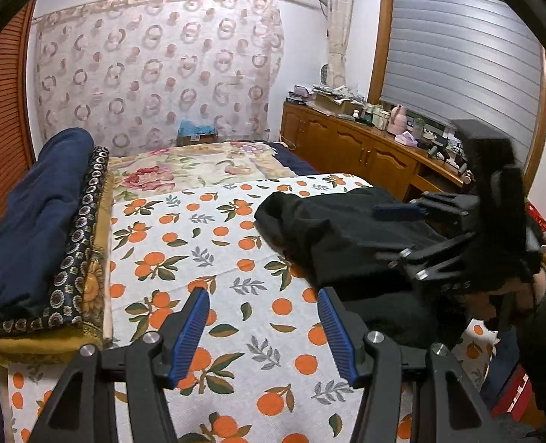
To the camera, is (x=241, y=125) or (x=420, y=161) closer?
(x=420, y=161)

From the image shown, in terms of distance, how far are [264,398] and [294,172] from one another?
44.04 inches

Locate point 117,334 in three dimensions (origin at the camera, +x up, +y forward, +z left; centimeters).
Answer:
(-10.7, 16.4, 14.7)

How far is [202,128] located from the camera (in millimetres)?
1881

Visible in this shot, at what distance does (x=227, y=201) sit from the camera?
1.216 ft

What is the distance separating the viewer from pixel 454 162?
3.612ft

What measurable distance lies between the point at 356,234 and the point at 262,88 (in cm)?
206.7

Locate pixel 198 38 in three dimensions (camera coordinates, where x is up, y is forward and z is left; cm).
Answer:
(155.0, 140.8, 60.1)

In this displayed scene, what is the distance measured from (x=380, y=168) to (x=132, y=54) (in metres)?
2.07

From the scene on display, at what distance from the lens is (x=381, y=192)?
430mm

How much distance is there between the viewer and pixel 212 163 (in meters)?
1.18

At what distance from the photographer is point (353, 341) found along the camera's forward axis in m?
0.07

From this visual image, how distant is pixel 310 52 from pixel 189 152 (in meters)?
1.73

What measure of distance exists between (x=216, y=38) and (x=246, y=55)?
1.056 feet

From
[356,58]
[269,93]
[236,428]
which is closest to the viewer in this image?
[236,428]

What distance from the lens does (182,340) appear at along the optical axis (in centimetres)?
7.2

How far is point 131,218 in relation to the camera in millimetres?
304

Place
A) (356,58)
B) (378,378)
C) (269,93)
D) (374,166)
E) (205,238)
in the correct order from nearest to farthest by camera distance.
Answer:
1. (378,378)
2. (205,238)
3. (374,166)
4. (356,58)
5. (269,93)

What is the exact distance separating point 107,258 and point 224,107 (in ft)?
6.58

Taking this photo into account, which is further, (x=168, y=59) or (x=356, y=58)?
(x=356, y=58)

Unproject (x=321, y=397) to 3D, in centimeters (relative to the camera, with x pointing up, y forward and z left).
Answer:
(-14.8, 15.0, -4.2)

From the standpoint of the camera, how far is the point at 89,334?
12.7 centimetres

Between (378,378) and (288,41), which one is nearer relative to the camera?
(378,378)
